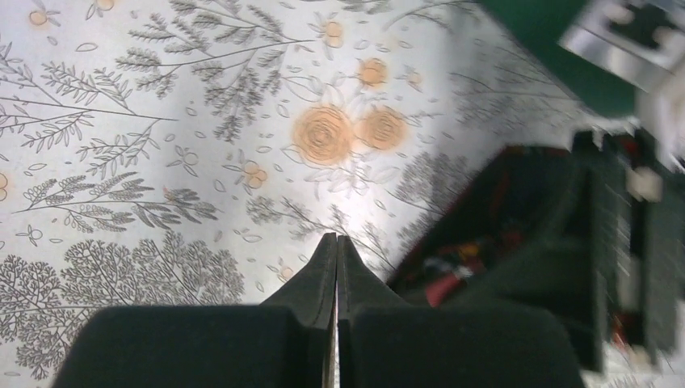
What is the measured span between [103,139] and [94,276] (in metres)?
0.08

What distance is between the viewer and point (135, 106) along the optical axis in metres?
0.21

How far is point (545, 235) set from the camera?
0.16 m

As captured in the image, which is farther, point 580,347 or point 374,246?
point 374,246

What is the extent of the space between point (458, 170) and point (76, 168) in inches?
9.62

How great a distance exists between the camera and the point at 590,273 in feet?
0.50

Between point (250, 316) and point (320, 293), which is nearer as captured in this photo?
point (250, 316)

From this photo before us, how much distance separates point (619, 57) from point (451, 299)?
0.451 feet

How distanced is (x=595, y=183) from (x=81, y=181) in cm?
26.5

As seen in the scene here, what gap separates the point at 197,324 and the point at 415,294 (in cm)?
19.2

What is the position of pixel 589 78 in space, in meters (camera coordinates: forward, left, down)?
(0.238, -0.170, -0.082)

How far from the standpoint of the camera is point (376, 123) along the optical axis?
0.24 m

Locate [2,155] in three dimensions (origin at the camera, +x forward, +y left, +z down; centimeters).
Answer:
(19.8, 19.6, -2.4)

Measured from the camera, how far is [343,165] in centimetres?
23.2

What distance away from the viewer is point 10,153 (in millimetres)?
198

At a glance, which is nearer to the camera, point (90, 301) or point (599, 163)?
point (599, 163)

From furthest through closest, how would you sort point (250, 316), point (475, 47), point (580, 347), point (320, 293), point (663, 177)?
1. point (475, 47)
2. point (580, 347)
3. point (663, 177)
4. point (320, 293)
5. point (250, 316)

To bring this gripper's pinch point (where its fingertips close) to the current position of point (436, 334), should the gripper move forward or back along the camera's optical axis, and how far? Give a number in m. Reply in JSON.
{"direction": "back", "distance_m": 0.117}

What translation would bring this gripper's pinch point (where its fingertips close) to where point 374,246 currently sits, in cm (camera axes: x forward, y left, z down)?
(8.8, -2.3, 1.5)

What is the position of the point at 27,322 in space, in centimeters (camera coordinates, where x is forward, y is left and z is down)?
(20.1, 18.5, 7.2)

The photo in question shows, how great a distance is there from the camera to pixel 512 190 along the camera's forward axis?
0.23 metres

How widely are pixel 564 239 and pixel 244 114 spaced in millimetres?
189

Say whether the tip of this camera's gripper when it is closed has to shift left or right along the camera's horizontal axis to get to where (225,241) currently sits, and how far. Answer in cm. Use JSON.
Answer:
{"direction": "left", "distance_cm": 7.3}

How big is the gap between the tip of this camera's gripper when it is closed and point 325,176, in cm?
8.8

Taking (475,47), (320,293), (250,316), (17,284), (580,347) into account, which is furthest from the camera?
(475,47)

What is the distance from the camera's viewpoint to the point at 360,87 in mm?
234

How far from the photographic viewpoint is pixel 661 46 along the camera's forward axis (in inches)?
5.04
